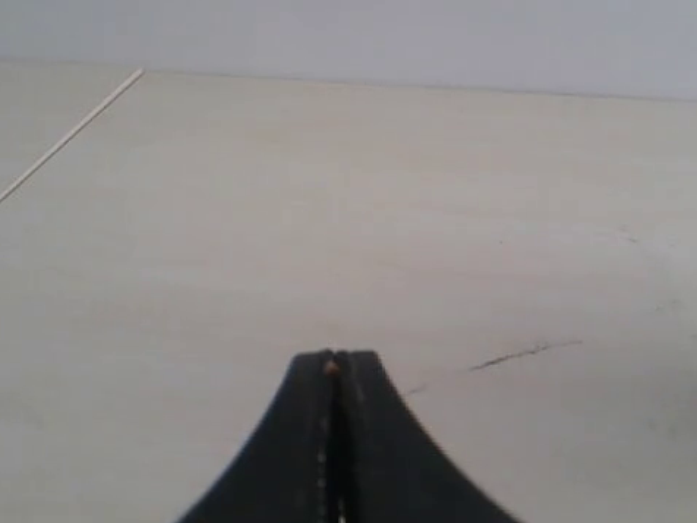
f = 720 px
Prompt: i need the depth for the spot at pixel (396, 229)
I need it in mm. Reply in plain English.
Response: The camera is separated from the spot at pixel (396, 229) by 495mm.

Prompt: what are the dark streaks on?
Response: They're on the flat, light-coloured surface in front of the gripper.

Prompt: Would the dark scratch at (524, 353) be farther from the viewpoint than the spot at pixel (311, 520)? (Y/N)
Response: Y

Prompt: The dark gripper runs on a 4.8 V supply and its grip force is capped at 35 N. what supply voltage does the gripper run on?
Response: 4.8 V

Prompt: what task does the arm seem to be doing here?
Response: no clear task, nothing being handled

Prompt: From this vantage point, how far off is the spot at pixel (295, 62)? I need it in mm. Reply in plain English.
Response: The distance from the camera to the spot at pixel (295, 62) is 676mm.

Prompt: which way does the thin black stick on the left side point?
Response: The thin stick-like thing on the left is pale, not black, and it slants up to the right.

